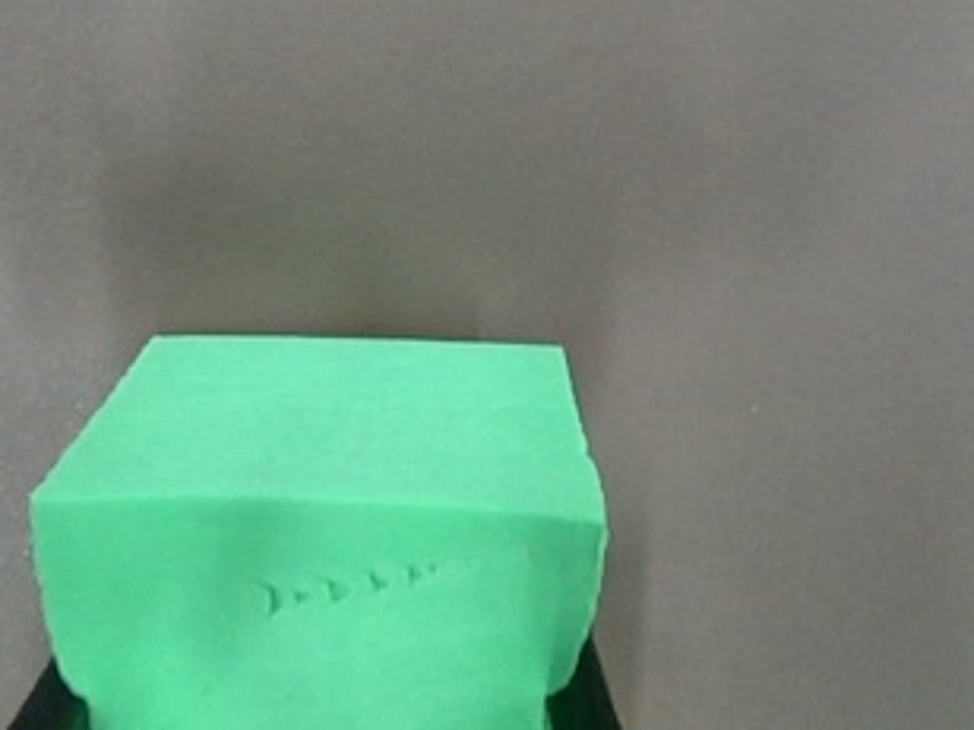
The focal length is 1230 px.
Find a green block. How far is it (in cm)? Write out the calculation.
Location: (320, 551)
Edges: (58, 658), (573, 658)
Apparent span = 573 - 58 = 515 px
Real span ~ 5.6 cm
Distance = focal length * real span / apparent span = 1230 * 5.6 / 515 = 13.4 cm
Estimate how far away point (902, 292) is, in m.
0.198
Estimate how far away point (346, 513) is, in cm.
12.8
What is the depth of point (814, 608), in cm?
21.0
